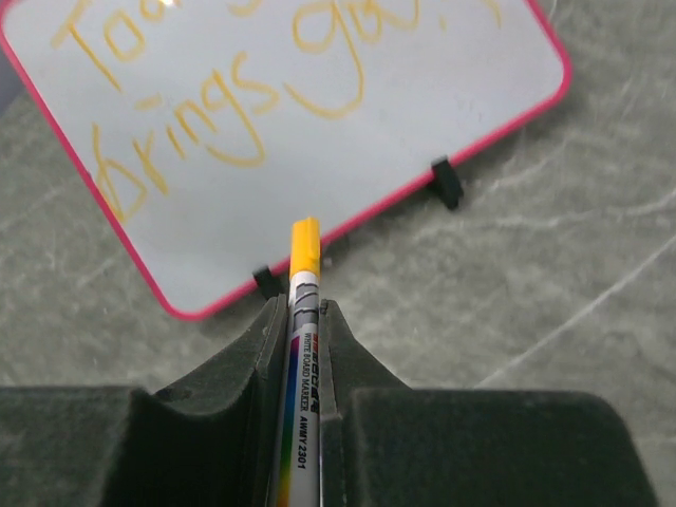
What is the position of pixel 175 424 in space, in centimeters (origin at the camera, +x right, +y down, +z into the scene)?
(-1.5, 1.6, 4.2)

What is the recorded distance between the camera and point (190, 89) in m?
0.33

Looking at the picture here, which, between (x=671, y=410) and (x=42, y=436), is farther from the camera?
(x=671, y=410)

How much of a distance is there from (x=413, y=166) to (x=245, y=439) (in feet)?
0.95

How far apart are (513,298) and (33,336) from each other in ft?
1.36

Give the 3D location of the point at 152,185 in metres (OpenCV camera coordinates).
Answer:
(-0.138, -0.051, 0.334)

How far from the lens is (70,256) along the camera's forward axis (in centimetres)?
44.1

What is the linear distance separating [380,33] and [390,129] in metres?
0.07

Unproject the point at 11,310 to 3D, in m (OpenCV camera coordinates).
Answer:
(-0.320, 0.055, 0.433)

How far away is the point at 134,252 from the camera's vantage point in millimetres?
337

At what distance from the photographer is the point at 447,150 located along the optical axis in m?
0.34

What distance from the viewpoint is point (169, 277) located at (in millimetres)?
338

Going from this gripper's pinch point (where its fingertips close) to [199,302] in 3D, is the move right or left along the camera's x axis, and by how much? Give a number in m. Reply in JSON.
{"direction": "left", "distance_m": 0.093}

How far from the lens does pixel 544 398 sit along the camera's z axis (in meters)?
0.03

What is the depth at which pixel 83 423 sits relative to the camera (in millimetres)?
32

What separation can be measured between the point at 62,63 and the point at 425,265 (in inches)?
12.10

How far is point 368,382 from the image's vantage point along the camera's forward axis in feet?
0.27

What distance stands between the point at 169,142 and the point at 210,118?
0.04 meters

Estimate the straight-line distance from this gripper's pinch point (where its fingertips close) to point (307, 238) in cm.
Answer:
4.4

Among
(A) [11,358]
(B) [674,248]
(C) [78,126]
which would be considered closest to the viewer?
(B) [674,248]

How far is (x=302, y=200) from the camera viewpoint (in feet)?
1.10

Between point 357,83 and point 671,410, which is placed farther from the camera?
point 357,83

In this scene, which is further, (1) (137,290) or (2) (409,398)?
(1) (137,290)

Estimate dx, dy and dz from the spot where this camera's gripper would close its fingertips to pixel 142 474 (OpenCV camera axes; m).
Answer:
(-0.006, 0.001, -0.111)

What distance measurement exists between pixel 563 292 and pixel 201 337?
269mm

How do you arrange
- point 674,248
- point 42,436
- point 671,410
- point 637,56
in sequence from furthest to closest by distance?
point 637,56, point 674,248, point 671,410, point 42,436

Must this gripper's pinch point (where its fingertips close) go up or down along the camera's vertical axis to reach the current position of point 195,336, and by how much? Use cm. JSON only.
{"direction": "down", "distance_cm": 4.9}
